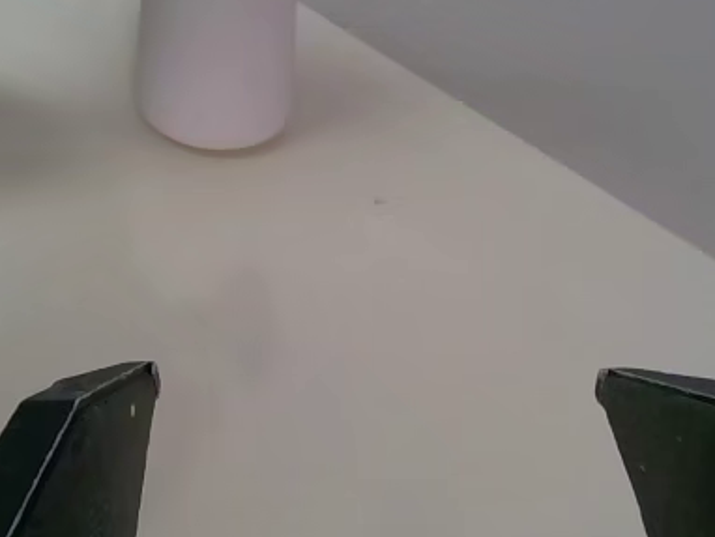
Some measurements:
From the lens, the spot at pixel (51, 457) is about 0.07 metres away.
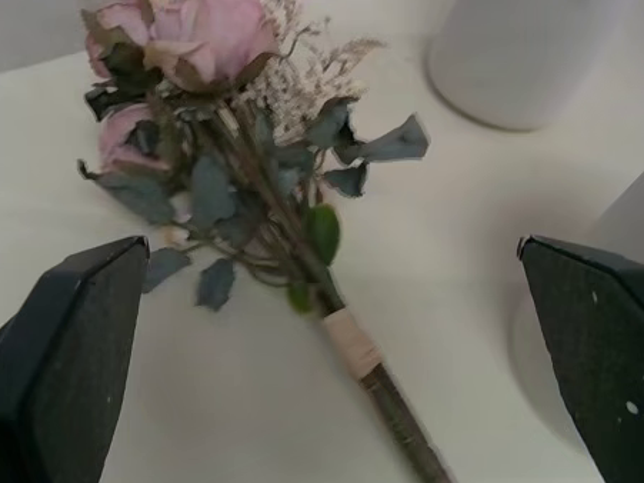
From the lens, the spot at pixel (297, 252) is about 0.21 metres away.
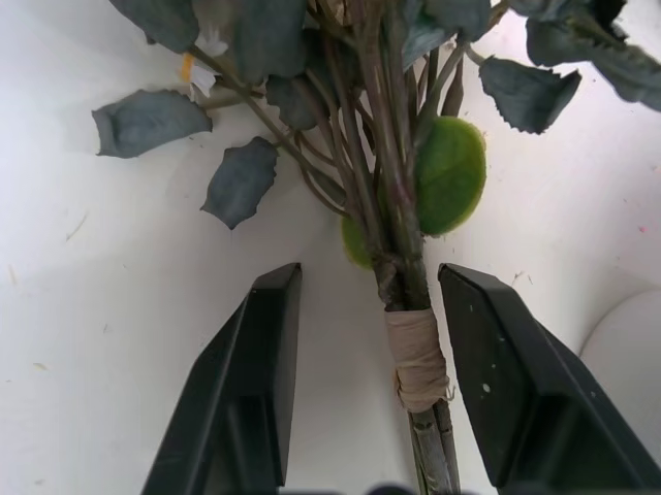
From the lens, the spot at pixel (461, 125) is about 0.10 metres away.
